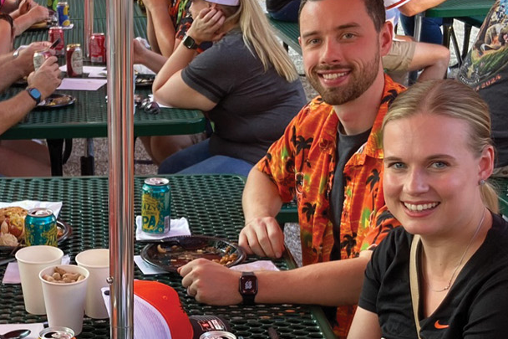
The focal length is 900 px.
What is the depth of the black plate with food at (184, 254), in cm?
294.7
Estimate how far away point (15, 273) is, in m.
2.85
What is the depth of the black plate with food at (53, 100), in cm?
456.6
